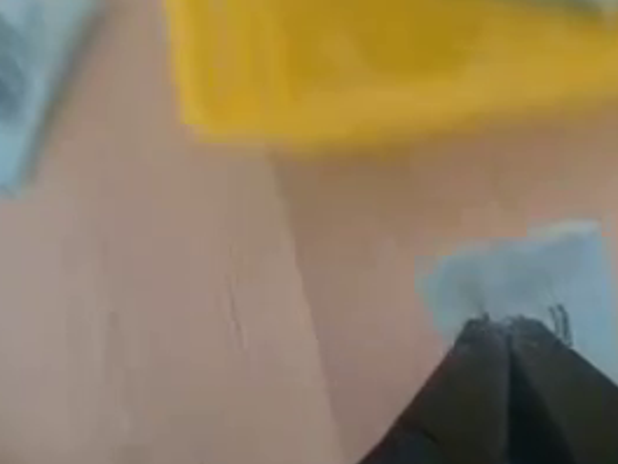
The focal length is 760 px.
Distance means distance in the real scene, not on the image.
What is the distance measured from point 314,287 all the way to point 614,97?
9.2 cm

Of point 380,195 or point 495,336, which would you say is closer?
point 495,336

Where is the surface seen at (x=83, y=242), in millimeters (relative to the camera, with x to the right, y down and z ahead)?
(-55, 3, 197)

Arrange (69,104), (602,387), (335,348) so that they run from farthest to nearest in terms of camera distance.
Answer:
(69,104) > (335,348) > (602,387)

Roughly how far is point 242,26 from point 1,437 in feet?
0.365

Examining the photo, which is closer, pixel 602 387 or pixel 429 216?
pixel 602 387

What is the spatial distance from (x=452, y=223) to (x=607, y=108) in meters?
0.051

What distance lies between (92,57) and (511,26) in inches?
4.34

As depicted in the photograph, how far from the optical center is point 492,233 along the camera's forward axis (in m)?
0.186

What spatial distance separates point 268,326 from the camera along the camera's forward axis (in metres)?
0.187

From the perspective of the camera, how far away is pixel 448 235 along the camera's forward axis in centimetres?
18.7

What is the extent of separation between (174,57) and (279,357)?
7.7cm

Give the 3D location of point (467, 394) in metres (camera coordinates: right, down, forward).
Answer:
(0.017, 0.017, 0.079)

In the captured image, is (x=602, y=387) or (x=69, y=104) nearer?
(x=602, y=387)

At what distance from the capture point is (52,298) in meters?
0.195

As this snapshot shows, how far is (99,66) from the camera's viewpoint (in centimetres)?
20.7

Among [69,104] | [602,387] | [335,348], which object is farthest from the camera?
[69,104]

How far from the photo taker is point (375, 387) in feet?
0.593

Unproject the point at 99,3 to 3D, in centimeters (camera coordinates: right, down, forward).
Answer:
(-5.5, -6.1, 21.1)

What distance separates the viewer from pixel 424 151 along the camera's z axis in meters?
0.193

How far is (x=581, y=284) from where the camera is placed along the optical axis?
4.47 inches

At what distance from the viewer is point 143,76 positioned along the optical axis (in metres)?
0.205

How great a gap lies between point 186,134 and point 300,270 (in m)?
0.047
